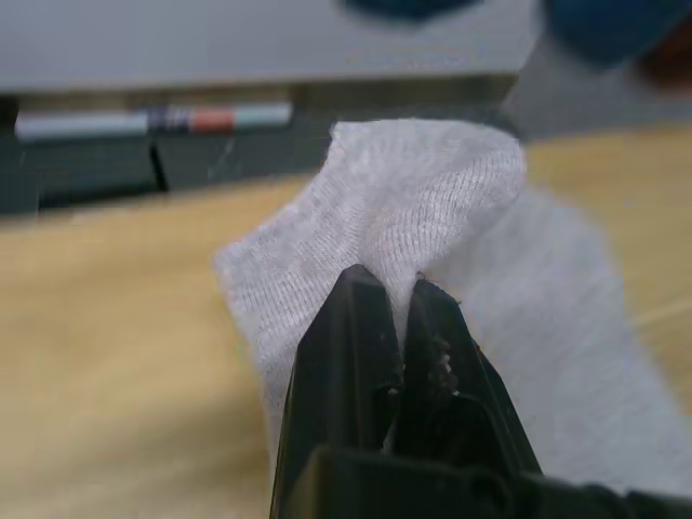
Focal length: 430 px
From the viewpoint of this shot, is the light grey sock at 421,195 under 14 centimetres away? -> Yes.
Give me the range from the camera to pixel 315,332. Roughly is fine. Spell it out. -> Seven centimetres.
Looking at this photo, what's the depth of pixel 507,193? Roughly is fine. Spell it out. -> Ten centimetres.
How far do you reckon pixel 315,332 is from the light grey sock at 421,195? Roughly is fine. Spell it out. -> Four centimetres.
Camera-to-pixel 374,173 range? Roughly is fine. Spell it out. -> Thirteen centimetres.
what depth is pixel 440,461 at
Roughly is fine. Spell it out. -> Six centimetres.
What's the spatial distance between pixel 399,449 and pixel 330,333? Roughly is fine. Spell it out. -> Two centimetres.
